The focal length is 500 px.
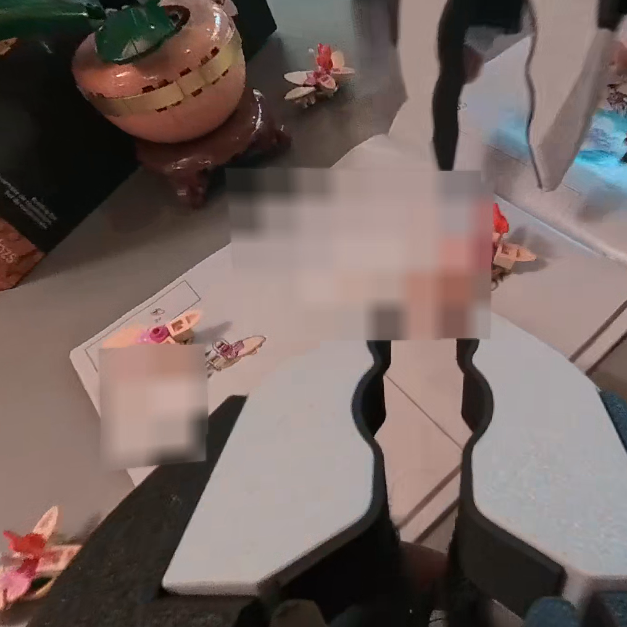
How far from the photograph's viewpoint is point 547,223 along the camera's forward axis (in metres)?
0.209

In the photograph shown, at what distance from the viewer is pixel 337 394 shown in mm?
95

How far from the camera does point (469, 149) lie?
10.04 inches

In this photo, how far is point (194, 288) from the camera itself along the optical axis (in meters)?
0.265

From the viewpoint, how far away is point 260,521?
73 millimetres

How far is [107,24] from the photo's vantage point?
0.251 meters

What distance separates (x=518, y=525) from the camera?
6.3 centimetres

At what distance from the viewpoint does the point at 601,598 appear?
0.174 ft
